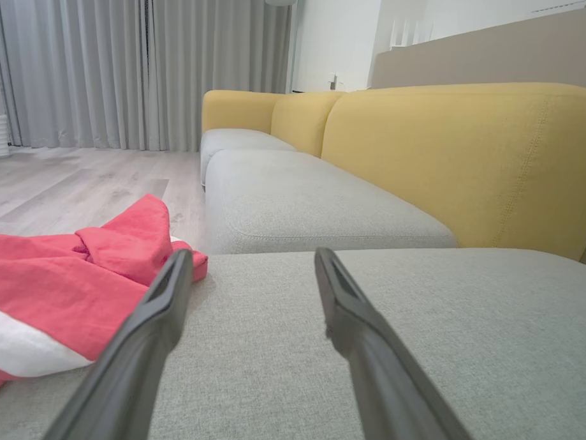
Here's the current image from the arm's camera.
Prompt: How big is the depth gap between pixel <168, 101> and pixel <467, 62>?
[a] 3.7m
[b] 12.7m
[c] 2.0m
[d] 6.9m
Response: c

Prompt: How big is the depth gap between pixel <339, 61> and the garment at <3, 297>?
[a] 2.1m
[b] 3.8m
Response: a

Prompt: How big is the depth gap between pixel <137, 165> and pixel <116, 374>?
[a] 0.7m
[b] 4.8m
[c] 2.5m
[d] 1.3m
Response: c

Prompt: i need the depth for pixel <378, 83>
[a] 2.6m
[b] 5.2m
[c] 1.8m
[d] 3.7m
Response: c

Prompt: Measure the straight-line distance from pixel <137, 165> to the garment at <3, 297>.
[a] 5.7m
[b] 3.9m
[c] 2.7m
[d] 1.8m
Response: c

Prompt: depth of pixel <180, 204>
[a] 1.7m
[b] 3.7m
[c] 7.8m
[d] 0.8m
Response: a

